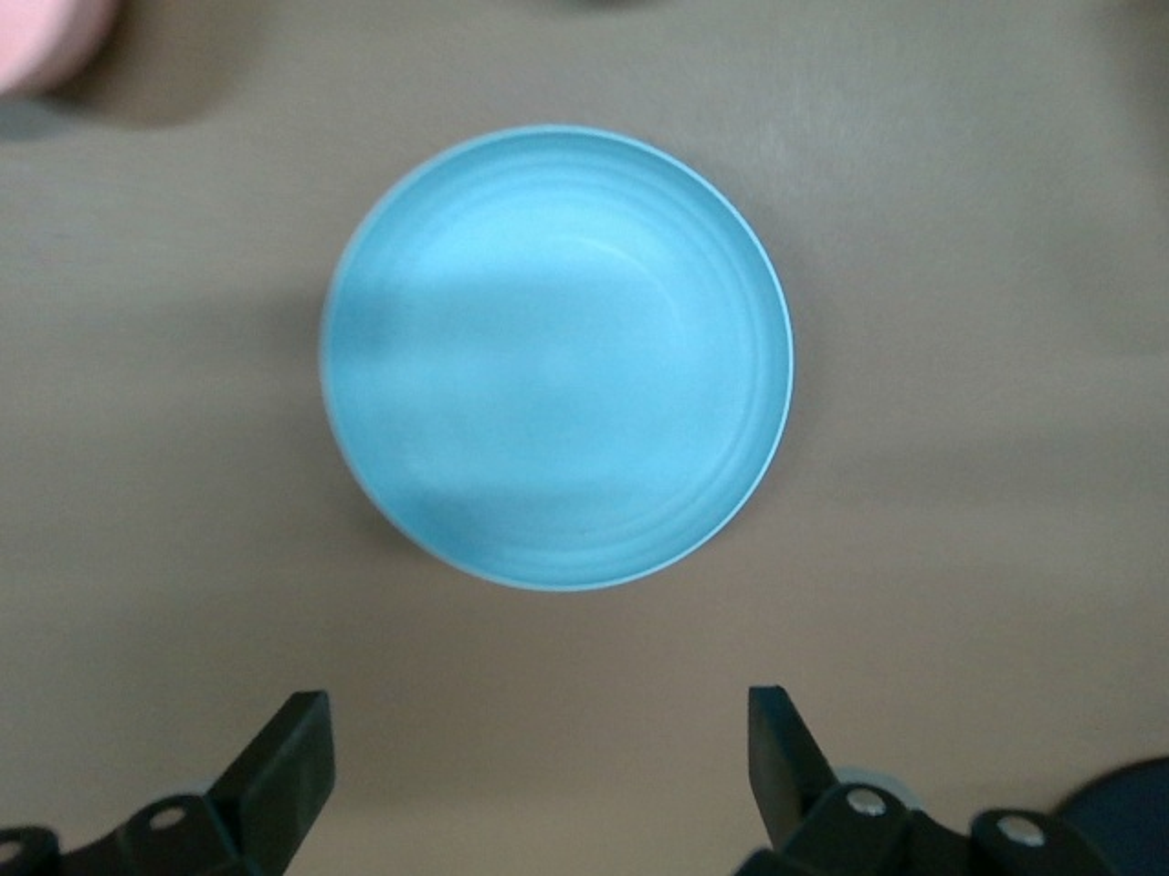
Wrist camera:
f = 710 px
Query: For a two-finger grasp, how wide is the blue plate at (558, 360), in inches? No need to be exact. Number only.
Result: 8
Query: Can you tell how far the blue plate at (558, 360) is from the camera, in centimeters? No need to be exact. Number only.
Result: 32
